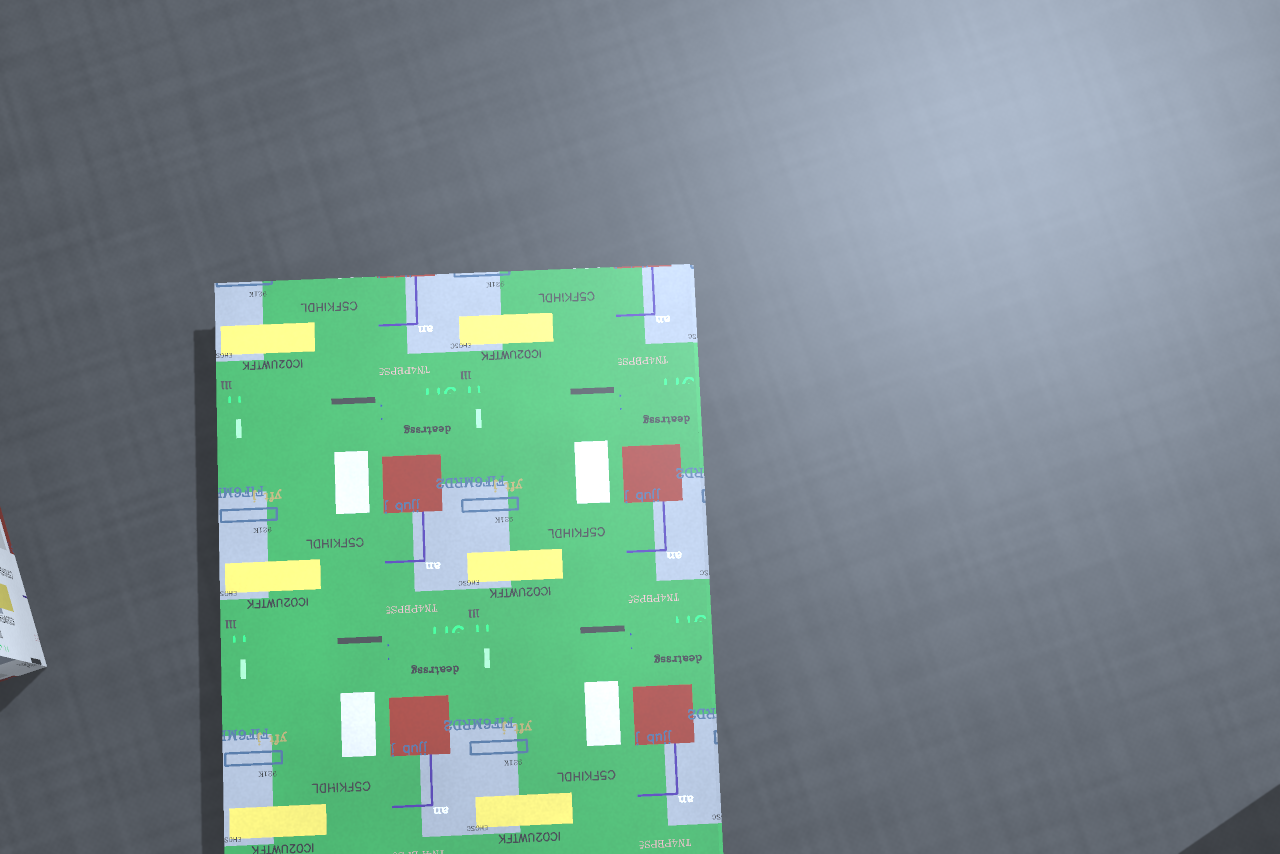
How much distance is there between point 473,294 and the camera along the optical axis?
579 millimetres

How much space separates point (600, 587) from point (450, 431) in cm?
5.4

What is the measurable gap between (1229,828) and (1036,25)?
0.215m

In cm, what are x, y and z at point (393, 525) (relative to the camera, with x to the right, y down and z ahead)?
(-6.1, 2.4, 57.0)

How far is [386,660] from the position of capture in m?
0.565

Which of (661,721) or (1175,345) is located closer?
(661,721)

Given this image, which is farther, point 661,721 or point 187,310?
point 187,310

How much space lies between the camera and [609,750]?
56.2 centimetres

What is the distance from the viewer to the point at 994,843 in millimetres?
583

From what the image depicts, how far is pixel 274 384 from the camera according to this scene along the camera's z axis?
57.5 centimetres

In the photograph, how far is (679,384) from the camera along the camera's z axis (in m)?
0.577

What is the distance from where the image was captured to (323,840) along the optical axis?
55.8 centimetres

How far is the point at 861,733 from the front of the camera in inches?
23.10

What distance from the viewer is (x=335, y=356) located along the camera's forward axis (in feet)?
1.891

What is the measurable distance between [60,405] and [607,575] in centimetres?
15.0

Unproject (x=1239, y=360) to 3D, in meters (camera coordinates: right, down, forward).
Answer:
(0.156, -0.017, 0.604)

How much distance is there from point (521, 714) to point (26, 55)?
8.63 inches

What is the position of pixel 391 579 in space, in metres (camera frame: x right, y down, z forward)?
(-0.061, 0.037, 0.568)

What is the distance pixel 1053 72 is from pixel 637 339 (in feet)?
0.449

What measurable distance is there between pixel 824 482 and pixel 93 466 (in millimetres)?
188
